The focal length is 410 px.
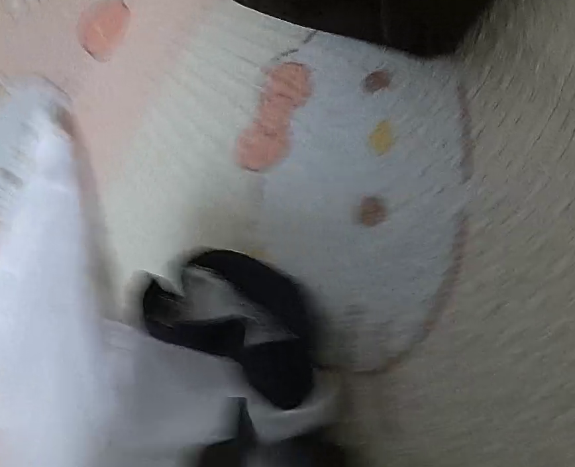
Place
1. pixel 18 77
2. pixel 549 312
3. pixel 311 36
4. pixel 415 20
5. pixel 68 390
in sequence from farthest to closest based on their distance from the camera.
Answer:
pixel 18 77 > pixel 68 390 > pixel 311 36 > pixel 415 20 > pixel 549 312

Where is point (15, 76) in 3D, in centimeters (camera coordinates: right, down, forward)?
(-29.9, -18.9, 35.9)

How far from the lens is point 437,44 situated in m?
0.110

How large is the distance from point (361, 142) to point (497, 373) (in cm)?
8.5

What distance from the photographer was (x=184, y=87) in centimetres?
24.0

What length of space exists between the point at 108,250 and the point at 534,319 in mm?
252

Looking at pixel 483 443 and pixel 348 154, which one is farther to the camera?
pixel 348 154

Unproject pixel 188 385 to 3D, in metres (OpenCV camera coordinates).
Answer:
(-0.044, 0.066, 0.166)

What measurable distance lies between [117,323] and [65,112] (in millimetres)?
287

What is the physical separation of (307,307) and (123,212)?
0.177m

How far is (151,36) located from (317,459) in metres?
0.339

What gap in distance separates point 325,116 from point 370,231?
5.2 cm

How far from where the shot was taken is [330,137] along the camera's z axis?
145 mm

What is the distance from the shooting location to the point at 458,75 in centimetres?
11.4

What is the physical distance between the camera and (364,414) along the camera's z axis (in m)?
0.110

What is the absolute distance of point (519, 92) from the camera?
3.87 inches

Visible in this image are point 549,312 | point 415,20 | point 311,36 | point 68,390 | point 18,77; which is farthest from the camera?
point 18,77

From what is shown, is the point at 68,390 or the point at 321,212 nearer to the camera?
the point at 321,212

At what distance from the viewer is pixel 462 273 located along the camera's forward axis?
3.97 inches

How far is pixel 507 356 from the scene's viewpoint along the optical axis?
86 mm

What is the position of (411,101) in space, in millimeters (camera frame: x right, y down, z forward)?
(40, -44, 124)

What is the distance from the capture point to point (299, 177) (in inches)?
5.98
